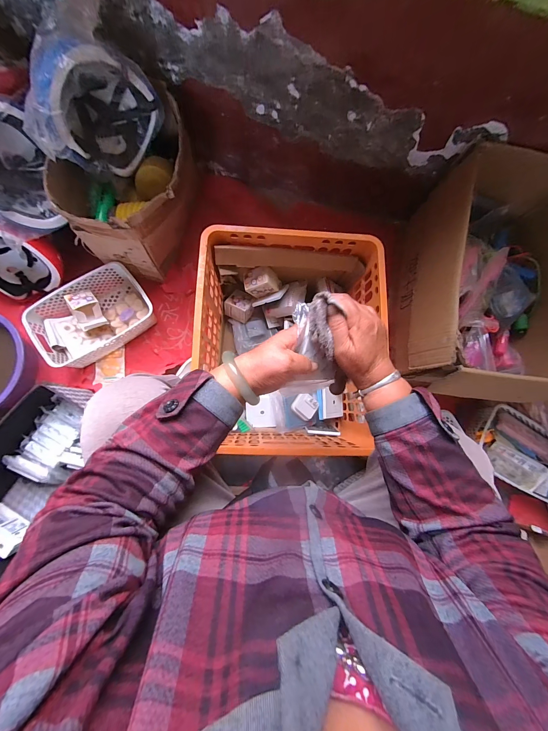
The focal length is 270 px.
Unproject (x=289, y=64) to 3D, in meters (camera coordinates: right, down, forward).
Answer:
(0.032, -0.635, 0.579)

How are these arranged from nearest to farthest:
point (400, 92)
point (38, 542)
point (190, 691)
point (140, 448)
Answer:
point (190, 691) → point (38, 542) → point (140, 448) → point (400, 92)

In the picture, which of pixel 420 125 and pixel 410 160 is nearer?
pixel 420 125

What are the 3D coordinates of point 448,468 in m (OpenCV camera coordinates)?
(0.192, 0.114, 0.301)

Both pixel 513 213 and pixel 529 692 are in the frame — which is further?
pixel 513 213

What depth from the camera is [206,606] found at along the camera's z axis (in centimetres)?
19.1

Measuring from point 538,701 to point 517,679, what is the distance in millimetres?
12

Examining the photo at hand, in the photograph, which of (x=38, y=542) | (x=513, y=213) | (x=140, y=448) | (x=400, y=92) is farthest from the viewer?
(x=513, y=213)

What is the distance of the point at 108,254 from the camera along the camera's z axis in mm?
733

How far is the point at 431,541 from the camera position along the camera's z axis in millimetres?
296

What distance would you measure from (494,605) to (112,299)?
98.8 centimetres

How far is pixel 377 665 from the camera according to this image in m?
0.147

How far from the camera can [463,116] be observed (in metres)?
0.624

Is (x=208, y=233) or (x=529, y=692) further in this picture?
(x=208, y=233)

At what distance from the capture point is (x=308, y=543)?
0.251 meters

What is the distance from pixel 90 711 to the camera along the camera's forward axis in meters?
0.129

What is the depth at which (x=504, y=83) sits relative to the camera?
55.4 cm

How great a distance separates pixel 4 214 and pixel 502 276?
118.5 cm

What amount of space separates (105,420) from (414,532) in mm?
376

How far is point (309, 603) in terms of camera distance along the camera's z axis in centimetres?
18.8

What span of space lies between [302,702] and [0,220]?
2.975 ft

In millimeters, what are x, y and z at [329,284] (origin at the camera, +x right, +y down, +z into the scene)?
(151, -219, 743)

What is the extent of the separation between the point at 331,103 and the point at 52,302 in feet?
2.860
